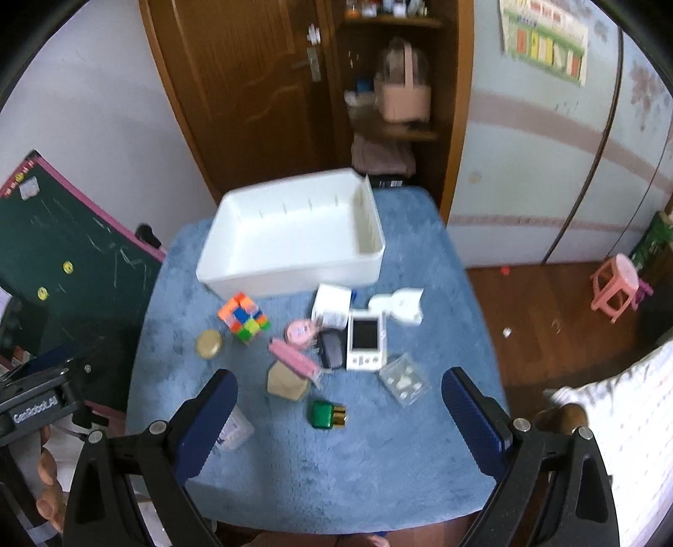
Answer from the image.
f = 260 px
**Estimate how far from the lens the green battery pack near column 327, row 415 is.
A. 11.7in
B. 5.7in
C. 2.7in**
A

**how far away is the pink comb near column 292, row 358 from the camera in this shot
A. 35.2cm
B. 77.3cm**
A

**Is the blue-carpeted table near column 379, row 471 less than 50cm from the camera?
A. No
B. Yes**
B

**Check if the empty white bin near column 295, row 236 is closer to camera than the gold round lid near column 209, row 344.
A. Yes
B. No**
B

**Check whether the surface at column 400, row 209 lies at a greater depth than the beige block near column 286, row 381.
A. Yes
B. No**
A

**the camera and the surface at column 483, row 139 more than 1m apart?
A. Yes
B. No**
B

